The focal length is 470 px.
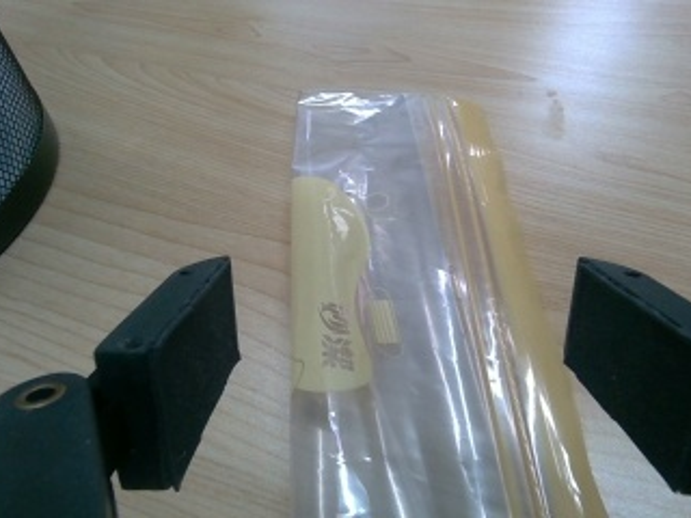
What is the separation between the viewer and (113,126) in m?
0.25

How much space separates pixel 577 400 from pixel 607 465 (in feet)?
0.07

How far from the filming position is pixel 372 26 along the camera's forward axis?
298mm

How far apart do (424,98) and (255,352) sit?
6.13 inches

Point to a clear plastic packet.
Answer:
[411,314]

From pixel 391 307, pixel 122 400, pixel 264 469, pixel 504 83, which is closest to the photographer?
pixel 122 400

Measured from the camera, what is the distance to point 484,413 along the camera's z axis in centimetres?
14.5

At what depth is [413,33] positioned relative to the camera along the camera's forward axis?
290mm

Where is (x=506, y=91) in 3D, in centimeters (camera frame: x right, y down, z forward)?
(8.6, -9.0, 24.8)

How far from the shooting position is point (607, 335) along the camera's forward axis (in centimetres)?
8.3

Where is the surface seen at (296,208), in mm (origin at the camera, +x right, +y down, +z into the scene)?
(-21, -22, 204)

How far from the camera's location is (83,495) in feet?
0.16

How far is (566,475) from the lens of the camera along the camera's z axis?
0.13 meters

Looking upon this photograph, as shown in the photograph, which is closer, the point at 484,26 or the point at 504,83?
the point at 504,83

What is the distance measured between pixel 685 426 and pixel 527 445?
0.261ft

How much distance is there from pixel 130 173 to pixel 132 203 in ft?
0.07

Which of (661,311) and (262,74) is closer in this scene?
(661,311)

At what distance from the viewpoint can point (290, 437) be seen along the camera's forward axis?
14.9 cm
